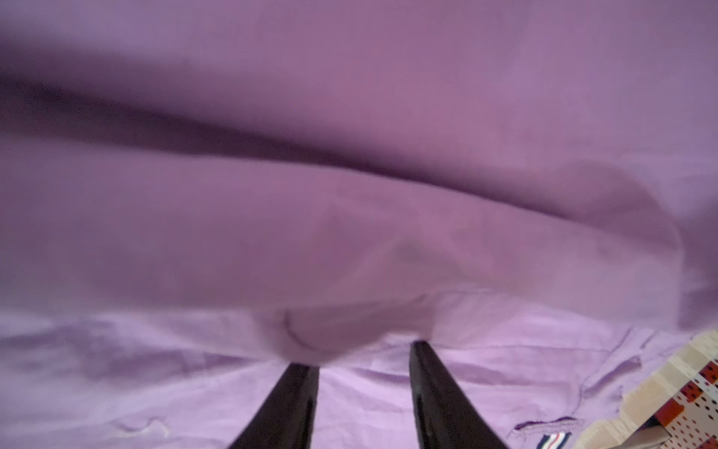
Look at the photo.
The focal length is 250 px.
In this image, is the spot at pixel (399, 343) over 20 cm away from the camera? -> nope
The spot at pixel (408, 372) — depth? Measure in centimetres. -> The depth is 10.9 cm.
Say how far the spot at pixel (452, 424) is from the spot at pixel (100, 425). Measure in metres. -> It's about 0.122 m.
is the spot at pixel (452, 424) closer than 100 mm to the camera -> yep
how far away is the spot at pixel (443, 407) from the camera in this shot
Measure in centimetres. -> Roughly 6.6 cm from the viewpoint.
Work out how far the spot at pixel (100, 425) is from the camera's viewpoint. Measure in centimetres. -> I'd estimate 9.1 cm.
